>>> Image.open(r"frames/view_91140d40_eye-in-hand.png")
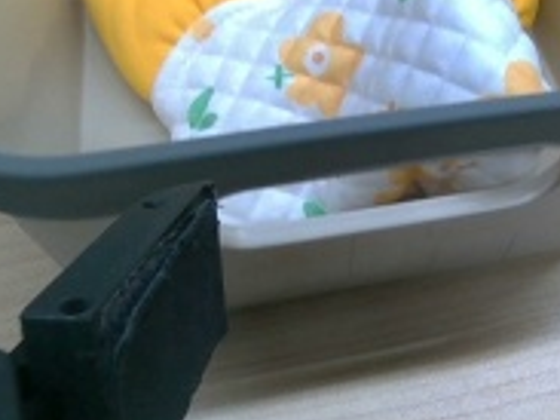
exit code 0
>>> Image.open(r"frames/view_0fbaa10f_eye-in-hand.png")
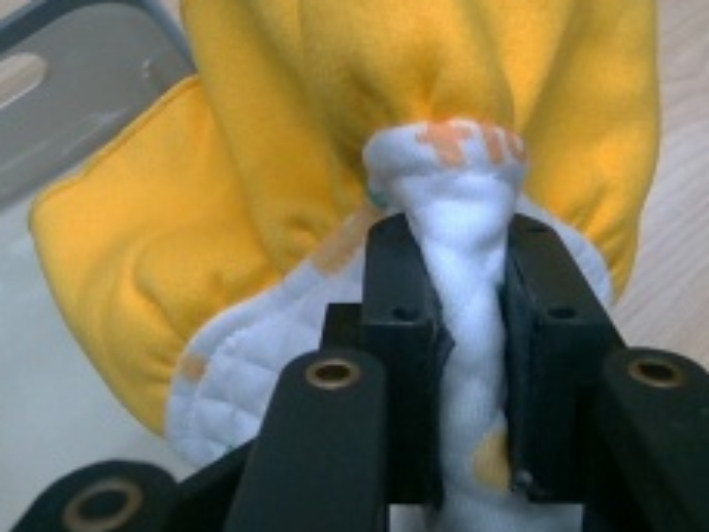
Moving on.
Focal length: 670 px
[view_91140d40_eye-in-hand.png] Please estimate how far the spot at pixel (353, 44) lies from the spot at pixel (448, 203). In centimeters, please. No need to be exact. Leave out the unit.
6
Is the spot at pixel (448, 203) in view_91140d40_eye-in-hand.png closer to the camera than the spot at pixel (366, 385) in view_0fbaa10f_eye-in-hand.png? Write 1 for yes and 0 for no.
0
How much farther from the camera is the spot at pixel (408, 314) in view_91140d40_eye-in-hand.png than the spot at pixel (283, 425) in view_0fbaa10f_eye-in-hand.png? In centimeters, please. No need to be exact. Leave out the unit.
14
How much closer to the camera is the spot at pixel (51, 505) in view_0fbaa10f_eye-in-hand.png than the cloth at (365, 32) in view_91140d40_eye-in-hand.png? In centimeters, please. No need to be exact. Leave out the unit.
13
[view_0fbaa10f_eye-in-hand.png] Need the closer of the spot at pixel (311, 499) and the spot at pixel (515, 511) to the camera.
spot at pixel (311, 499)
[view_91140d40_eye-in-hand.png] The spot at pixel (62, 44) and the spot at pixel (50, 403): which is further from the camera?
spot at pixel (62, 44)
